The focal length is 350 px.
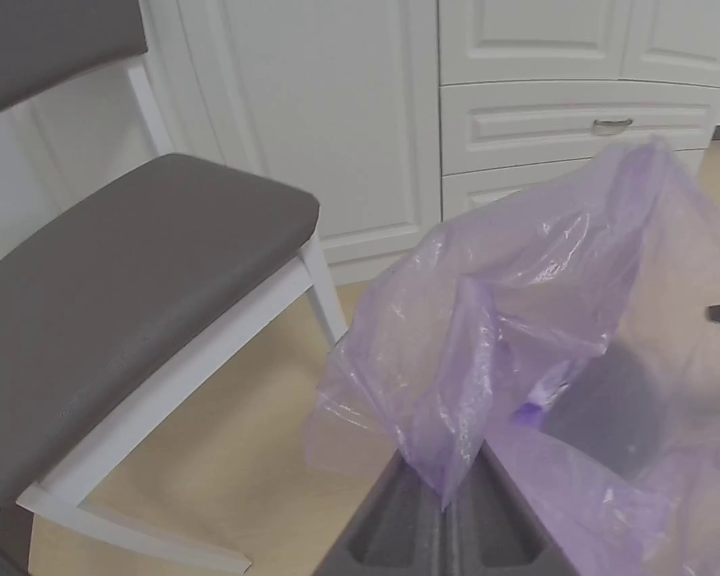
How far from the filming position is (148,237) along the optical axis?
32.8 cm

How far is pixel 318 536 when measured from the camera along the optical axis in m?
0.497

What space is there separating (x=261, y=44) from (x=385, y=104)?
0.227m

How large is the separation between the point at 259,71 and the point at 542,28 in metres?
0.490

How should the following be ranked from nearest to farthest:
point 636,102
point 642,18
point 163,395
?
1. point 163,395
2. point 642,18
3. point 636,102

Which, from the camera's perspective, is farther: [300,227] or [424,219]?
[424,219]

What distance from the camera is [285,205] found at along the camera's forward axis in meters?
0.330

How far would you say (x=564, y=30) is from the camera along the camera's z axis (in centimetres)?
45.2

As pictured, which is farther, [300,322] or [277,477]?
[300,322]

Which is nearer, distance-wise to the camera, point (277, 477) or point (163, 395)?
point (163, 395)

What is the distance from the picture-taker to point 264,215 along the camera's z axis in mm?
321

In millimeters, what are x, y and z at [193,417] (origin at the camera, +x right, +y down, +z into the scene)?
(-340, 260, 683)

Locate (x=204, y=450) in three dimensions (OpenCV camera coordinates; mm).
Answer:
(-300, 304, 630)

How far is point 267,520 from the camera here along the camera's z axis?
1.727ft

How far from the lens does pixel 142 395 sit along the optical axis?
0.257 meters

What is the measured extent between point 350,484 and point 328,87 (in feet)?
2.129

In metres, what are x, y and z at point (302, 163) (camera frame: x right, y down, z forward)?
(-0.111, -0.225, 0.629)

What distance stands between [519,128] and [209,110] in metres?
0.571

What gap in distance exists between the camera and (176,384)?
28.2 cm

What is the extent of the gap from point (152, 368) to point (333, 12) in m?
0.522

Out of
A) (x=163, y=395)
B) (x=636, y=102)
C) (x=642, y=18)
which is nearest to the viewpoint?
(x=163, y=395)

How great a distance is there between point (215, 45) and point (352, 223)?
1.379 feet

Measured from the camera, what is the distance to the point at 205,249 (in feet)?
0.972
